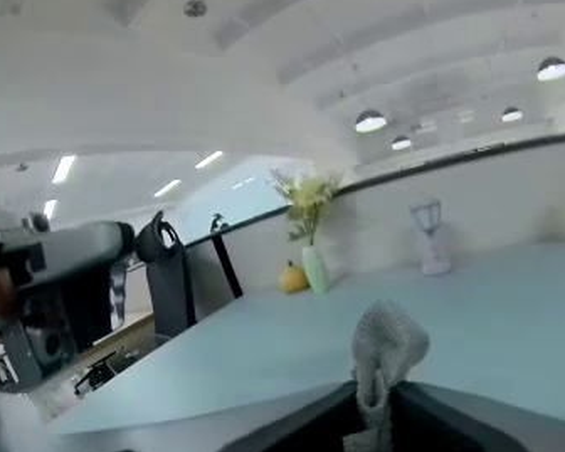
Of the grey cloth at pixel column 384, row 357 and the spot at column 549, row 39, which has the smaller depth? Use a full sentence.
In the comparison between the grey cloth at pixel column 384, row 357 and the spot at column 549, row 39, the closer to the camera is the grey cloth at pixel column 384, row 357.
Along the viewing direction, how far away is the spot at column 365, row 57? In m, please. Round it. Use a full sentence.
The distance between the lens and the spot at column 365, row 57 is 3.8m.
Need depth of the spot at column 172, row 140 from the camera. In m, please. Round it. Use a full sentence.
In camera coordinates, the spot at column 172, row 140 has a depth of 3.0m.
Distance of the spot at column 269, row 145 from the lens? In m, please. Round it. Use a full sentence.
The spot at column 269, row 145 is at a depth of 4.2m.
